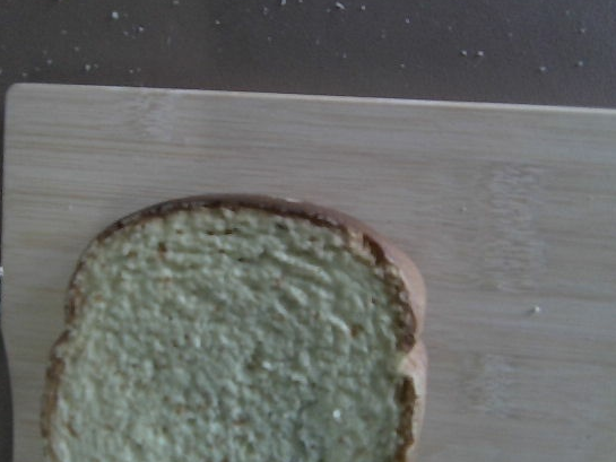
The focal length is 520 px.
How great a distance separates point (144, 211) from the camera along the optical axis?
0.474ft

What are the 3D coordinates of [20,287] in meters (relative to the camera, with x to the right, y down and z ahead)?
(-0.094, 0.019, 0.170)

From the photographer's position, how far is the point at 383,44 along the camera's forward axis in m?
0.172

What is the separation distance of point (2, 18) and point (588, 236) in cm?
20.8

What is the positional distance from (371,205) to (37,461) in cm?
13.7

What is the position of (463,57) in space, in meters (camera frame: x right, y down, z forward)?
(0.050, -0.056, 0.169)

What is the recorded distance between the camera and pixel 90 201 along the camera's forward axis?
16.6cm

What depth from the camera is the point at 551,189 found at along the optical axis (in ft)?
0.499

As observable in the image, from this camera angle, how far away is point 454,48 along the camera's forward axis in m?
0.169

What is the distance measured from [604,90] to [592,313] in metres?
0.070

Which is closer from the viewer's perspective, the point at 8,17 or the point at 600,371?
the point at 600,371

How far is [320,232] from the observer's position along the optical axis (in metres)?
0.138

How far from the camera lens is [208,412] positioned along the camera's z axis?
0.477ft

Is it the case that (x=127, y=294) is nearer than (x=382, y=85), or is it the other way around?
(x=127, y=294)

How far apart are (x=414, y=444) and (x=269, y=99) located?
0.107 meters

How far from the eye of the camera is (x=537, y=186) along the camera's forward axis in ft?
0.500

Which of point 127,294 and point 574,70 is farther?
point 574,70

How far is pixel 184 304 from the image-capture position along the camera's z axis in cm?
14.3

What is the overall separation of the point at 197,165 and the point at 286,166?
0.028 m

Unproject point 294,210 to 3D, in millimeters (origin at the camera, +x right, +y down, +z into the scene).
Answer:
(-4, -5, 139)

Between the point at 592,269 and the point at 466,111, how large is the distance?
0.059 meters
